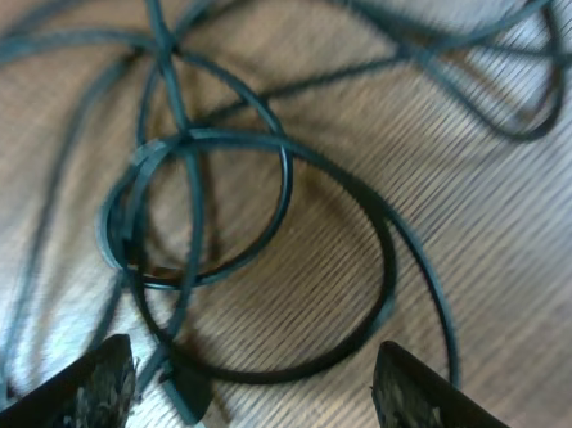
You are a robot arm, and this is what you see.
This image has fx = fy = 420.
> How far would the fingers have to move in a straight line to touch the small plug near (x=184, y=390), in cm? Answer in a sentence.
The distance from the fingertips to the small plug near (x=184, y=390) is 4.5 centimeters.
